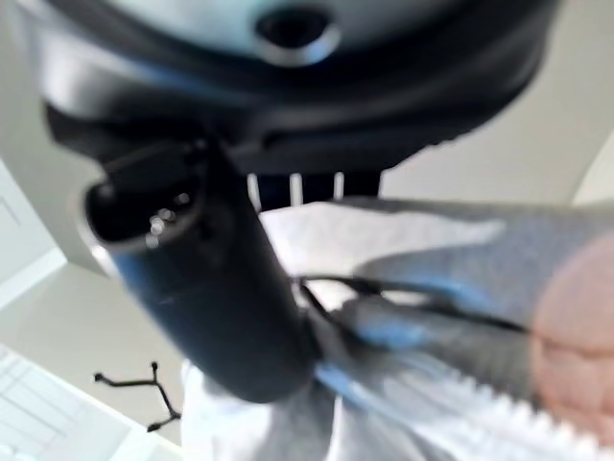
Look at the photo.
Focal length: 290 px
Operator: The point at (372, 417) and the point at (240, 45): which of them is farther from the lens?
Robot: the point at (372, 417)
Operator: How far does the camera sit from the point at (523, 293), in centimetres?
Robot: 7.6 centimeters
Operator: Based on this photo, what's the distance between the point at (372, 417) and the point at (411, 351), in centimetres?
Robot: 2.3 centimeters
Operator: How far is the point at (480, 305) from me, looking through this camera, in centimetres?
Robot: 7.9 centimeters
